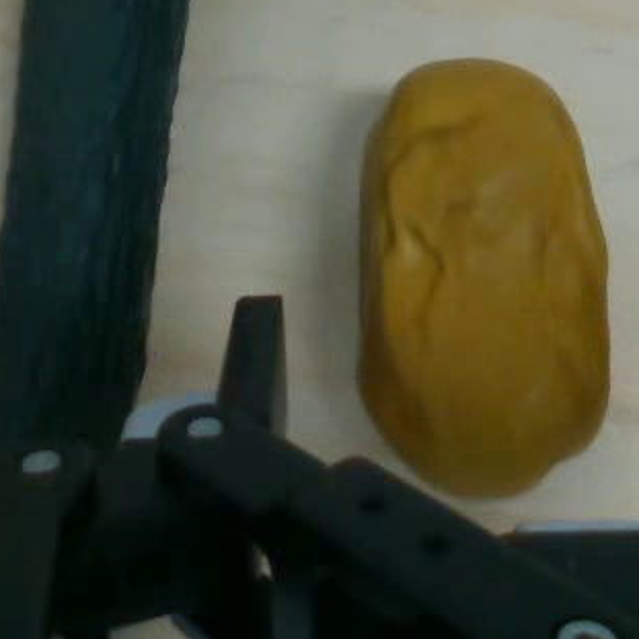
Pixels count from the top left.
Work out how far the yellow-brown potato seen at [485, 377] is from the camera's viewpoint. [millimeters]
243
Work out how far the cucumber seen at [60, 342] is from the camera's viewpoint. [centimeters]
25.7
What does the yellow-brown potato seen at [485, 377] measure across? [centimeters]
4.9
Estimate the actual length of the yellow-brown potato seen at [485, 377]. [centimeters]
9.2
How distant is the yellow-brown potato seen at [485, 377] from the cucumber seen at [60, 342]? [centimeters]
8.8
